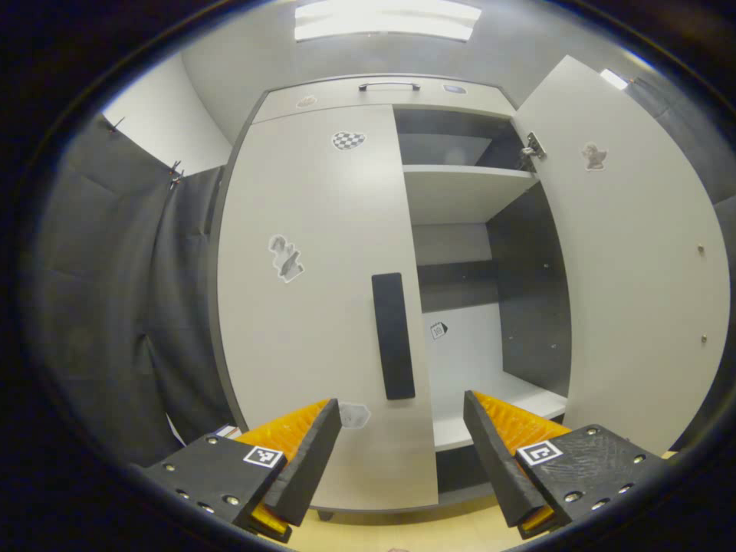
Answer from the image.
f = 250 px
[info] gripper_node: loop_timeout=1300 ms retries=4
(1) What distance is the black vertical bar handle at 392,335 from the camera at? (Unit: cm) Leave out the unit.
Solution: 25.2
(2) Which one is more in the foreground, the point at 494,300 or the point at 206,180?
Solution: point at 494,300
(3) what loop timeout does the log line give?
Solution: 1300 ms
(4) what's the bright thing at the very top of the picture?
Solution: it's a ceiling light.
(5) How far does the camera sit from the point at 403,110? (Unit: cm) Leave out the unit.
Solution: 37.2
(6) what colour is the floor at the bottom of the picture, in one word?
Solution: tan
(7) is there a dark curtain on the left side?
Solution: yes, there is
